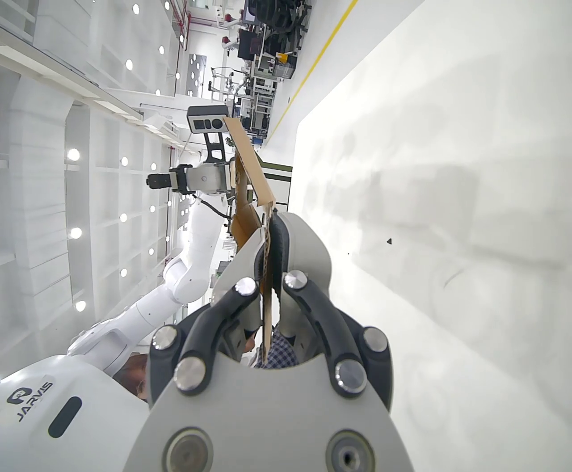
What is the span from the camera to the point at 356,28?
4.792 ft

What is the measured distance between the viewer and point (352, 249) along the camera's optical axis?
0.351 m

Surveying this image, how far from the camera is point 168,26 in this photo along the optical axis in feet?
17.816

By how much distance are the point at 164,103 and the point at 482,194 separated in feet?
19.252

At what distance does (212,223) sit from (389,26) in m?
1.509

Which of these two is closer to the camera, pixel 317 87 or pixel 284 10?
pixel 317 87

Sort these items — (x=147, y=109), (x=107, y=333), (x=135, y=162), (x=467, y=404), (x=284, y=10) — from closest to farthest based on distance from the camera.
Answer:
1. (x=467, y=404)
2. (x=107, y=333)
3. (x=284, y=10)
4. (x=147, y=109)
5. (x=135, y=162)

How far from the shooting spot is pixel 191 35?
18.510 ft

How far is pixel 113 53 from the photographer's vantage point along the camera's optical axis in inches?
155.31

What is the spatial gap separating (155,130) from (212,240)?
6213 mm

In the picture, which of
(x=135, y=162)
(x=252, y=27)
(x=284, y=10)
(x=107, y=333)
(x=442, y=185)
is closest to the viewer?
(x=442, y=185)

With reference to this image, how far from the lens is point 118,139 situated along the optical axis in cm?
472.5

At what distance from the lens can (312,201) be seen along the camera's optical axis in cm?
54.9

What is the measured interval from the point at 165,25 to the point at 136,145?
3.455 meters

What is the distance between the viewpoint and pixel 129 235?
5.416 m

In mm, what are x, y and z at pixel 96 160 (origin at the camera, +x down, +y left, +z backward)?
(-1394, 3820, -4191)

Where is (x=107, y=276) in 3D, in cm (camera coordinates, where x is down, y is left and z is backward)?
(112.0, 401.1, -475.2)

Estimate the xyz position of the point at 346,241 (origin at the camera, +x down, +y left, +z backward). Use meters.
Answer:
(0.024, -0.113, -0.369)

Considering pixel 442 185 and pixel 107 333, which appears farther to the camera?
pixel 107 333

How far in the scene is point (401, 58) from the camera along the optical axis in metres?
0.253

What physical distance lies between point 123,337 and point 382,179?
0.679 metres

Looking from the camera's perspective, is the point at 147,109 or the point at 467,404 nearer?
the point at 467,404

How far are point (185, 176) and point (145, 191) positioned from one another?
6714mm
